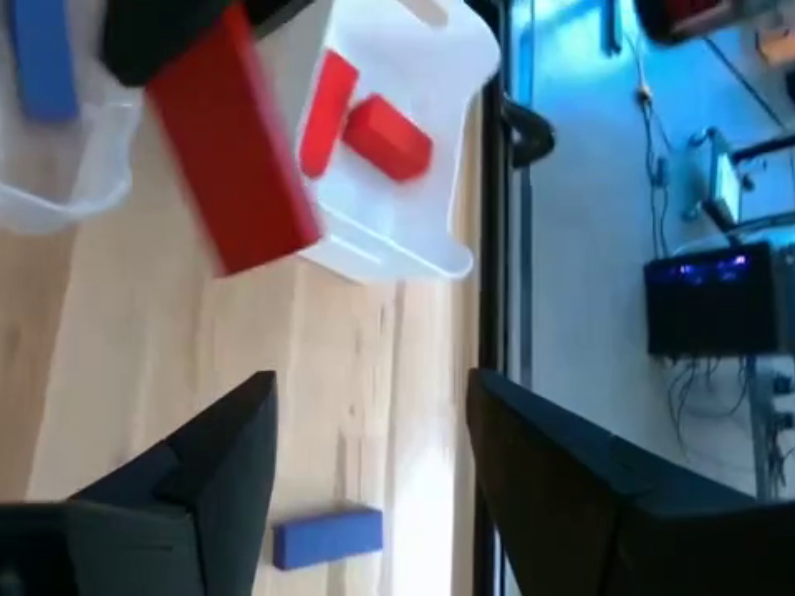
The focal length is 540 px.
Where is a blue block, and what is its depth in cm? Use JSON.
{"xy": [335, 537], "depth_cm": 32.9}
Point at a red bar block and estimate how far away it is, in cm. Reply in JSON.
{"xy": [386, 138], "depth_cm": 37.5}
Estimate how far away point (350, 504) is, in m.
0.36
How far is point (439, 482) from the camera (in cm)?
40.8
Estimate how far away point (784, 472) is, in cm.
250.8
